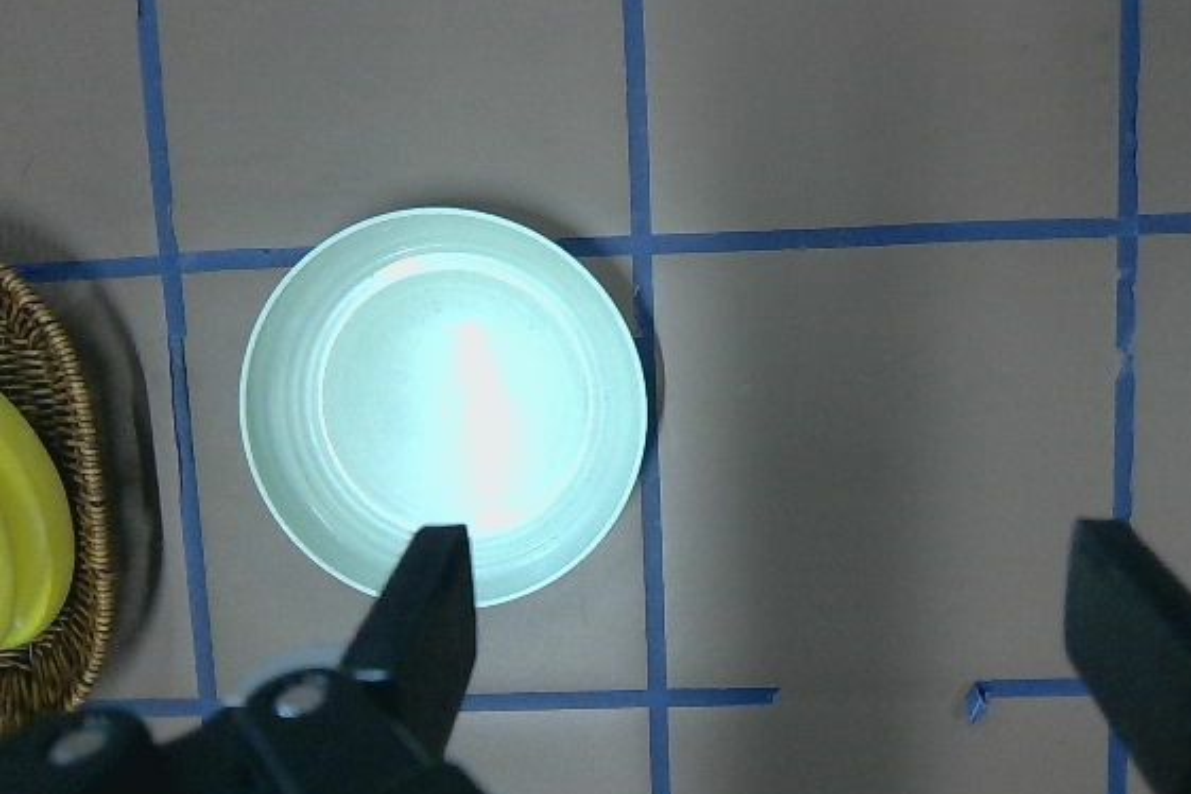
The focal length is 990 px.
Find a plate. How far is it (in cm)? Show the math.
Location: (442, 406)
Opposite edges: (240, 382), (647, 427)
Size in the image = √((647 − 240)² + (427 − 382)²) = 409 px
True size ≈ 20.0 cm
Depth = focal length × true size / size in the image = 990 × 20.0 / 409 = 48.4 cm
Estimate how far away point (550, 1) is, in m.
0.481
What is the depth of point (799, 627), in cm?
51.4
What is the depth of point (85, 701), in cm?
52.7
